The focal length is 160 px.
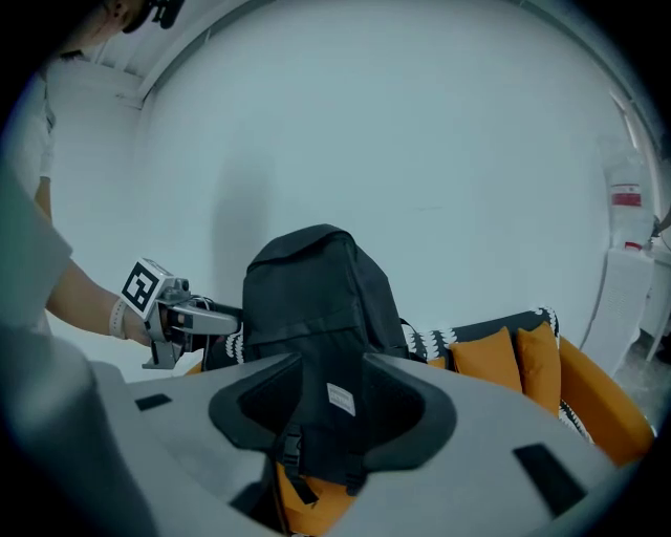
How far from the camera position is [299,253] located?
0.635 ft

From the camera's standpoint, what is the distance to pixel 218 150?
1.553 feet

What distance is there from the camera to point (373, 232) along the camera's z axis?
16.71 inches

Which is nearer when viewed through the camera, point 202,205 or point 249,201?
point 249,201

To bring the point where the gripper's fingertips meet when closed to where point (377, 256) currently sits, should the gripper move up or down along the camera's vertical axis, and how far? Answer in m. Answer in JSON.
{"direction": "up", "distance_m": 0.094}

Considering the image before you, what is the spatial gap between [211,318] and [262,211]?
409mm

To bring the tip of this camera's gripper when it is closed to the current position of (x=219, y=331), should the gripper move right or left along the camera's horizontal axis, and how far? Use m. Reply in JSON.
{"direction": "left", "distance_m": 0.165}

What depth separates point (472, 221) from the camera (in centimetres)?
35.0

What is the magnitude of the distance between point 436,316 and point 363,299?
16.52 inches

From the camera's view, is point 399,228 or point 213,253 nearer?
point 399,228

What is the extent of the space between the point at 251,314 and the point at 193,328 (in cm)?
9.3

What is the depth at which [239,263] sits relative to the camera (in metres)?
0.561

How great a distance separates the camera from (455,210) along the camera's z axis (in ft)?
1.168

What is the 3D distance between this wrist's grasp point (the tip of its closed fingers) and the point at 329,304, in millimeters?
62

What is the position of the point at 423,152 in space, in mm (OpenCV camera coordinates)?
(238, -322, 339)

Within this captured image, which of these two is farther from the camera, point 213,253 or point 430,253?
point 213,253

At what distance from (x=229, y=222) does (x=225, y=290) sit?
0.955ft

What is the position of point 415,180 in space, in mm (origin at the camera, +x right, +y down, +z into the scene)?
(215, -241, 365)

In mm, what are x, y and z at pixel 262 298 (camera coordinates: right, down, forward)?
(-100, 38, 204)

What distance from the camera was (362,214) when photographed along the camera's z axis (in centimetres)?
42.0

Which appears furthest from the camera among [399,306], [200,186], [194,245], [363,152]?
[194,245]

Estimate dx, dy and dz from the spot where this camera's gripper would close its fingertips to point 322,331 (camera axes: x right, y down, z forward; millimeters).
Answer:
(-7, 11, 52)

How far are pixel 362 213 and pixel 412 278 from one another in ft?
0.767

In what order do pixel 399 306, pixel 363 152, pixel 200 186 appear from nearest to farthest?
pixel 363 152 → pixel 399 306 → pixel 200 186

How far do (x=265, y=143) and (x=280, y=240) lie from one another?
0.473 m

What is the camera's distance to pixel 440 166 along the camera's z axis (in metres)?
0.337

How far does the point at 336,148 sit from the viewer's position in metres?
0.390
